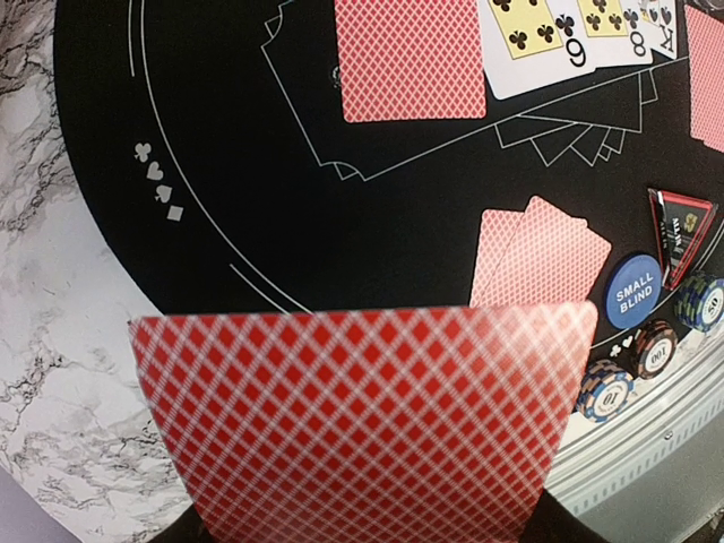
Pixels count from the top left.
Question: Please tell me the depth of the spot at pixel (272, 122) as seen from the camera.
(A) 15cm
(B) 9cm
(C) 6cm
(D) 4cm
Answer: A

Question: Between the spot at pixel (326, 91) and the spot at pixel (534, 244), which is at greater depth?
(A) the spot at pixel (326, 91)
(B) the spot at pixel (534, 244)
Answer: B

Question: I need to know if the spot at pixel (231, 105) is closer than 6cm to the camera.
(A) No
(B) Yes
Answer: A

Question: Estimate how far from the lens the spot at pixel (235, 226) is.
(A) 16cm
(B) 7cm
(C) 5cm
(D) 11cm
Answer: A

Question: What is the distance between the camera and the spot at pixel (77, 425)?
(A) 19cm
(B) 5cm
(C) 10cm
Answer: A

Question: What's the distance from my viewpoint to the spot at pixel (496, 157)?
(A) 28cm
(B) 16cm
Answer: B

